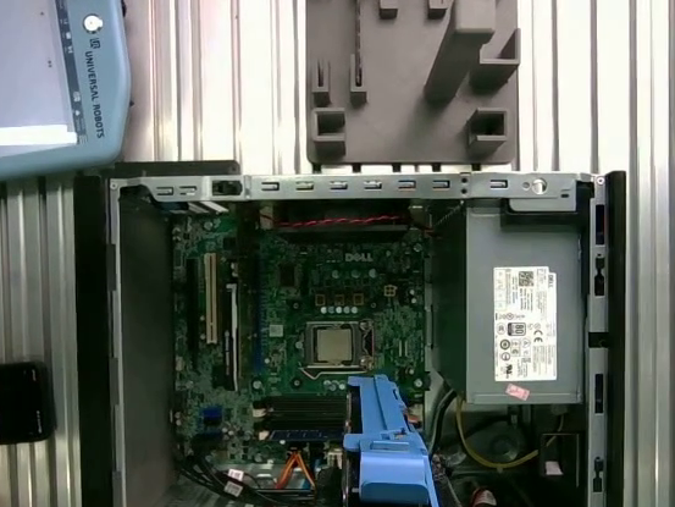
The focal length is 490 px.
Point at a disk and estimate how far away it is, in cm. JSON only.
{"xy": [385, 470], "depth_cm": 13.3}
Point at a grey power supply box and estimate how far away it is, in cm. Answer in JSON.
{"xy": [505, 318], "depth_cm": 32.8}
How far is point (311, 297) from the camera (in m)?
0.47
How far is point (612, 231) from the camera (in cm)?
31.3
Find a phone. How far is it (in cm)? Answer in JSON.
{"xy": [1, 404], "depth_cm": 47.4}
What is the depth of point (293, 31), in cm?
47.6
